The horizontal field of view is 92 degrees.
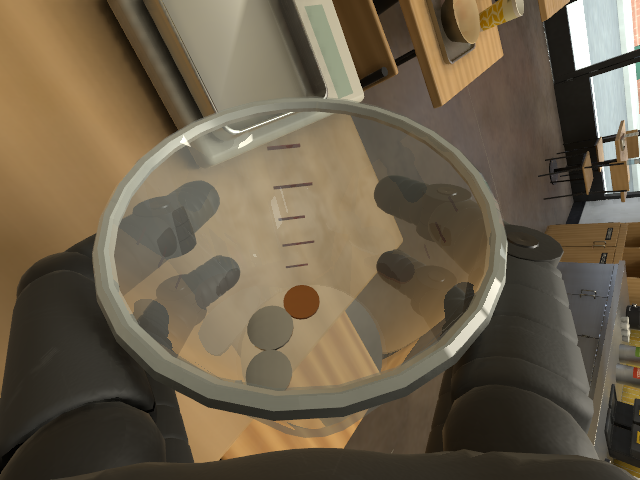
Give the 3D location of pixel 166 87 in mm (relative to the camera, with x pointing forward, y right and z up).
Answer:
(187, -93, 93)

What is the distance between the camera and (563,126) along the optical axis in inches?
187.53

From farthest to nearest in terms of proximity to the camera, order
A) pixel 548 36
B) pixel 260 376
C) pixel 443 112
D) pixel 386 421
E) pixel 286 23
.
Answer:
pixel 548 36, pixel 443 112, pixel 386 421, pixel 286 23, pixel 260 376

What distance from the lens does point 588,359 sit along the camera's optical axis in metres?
2.411

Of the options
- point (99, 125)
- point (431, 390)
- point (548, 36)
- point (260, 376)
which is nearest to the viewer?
point (260, 376)

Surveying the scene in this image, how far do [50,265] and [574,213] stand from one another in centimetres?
652.0

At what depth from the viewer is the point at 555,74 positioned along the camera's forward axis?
4.492 meters

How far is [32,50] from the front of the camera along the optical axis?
0.542 feet

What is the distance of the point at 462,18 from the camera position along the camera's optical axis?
1083mm

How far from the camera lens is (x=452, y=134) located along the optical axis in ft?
8.520

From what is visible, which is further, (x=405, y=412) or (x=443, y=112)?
(x=443, y=112)

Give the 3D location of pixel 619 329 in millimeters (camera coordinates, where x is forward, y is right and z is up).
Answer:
(2693, 2623, -784)

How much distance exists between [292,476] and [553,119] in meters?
5.959

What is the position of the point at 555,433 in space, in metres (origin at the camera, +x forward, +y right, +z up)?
(0.038, 0.029, -0.024)

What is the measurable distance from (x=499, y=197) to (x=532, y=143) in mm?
1337

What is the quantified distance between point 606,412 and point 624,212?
3.736 meters

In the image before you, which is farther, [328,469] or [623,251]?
[623,251]

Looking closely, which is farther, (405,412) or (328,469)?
(405,412)

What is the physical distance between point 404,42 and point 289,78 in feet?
7.850

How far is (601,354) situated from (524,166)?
223.8cm

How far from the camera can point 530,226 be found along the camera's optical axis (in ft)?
12.602

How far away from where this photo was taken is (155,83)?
19.2 centimetres

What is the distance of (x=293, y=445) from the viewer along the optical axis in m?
0.609
